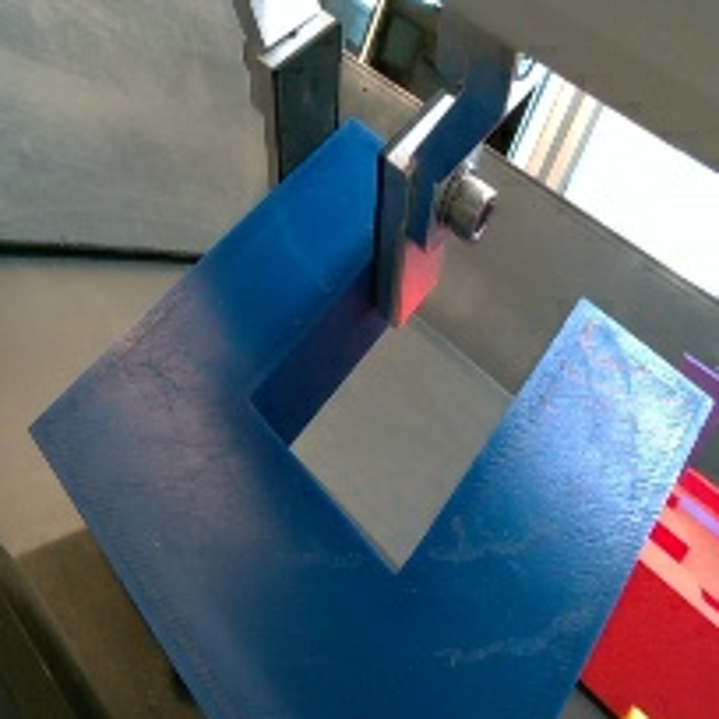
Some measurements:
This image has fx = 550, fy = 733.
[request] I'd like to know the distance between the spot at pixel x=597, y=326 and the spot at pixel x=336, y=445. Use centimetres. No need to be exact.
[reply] Approx. 16 centimetres
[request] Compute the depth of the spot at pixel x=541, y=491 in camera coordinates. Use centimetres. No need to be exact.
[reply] Approx. 15 centimetres
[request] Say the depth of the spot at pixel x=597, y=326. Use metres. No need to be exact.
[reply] Approx. 0.18 metres
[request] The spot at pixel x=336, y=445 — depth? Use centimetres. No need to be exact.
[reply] Approx. 30 centimetres
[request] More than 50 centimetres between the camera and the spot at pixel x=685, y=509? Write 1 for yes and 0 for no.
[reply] 0
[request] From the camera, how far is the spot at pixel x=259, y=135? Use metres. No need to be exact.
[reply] Approx. 0.47 metres
